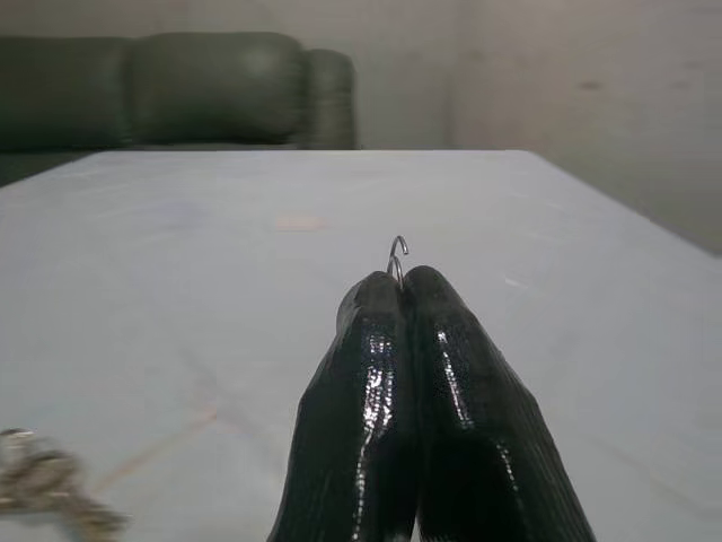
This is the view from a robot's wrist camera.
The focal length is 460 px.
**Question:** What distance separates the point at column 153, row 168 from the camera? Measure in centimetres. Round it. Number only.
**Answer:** 86

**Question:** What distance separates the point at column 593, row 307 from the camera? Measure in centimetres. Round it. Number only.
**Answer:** 30

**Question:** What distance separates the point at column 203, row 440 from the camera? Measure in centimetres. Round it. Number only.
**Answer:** 19

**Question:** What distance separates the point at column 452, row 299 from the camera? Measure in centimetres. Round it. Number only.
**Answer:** 8

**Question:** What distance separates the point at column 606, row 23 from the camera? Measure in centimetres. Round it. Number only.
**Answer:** 78

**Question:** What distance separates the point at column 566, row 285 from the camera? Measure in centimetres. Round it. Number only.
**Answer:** 33

